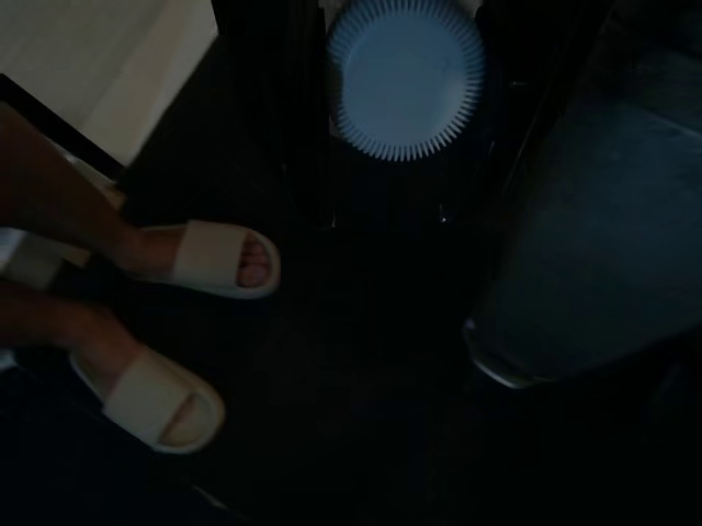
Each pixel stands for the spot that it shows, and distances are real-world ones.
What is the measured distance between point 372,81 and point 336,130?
1.8cm

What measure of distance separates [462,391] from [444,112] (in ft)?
1.682

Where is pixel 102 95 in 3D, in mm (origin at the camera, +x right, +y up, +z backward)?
(-421, 296, -727)

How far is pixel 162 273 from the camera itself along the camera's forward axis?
0.559 m

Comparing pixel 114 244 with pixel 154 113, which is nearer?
pixel 114 244

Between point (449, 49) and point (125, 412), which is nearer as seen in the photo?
point (449, 49)

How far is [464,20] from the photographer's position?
69 mm

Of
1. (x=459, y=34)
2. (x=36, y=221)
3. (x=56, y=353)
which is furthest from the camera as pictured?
(x=56, y=353)

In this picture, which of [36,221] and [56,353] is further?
[56,353]

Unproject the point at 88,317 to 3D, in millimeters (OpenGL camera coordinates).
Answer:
(-317, -56, -519)

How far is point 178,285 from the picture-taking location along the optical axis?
576 mm

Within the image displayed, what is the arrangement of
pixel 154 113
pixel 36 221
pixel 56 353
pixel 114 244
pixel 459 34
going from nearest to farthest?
pixel 459 34
pixel 36 221
pixel 114 244
pixel 56 353
pixel 154 113

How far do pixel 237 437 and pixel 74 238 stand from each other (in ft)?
0.983

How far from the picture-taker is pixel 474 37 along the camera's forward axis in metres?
0.071

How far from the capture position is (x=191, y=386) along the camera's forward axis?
0.530 meters

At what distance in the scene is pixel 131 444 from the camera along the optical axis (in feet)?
1.798

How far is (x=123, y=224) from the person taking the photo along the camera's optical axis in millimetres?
514

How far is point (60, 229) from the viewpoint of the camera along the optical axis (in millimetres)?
443

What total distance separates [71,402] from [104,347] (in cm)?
11.7

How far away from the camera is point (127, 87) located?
2.392ft

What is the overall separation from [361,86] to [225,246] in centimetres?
51.6

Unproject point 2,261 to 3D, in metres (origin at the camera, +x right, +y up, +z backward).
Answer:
(-0.442, 0.012, -0.544)
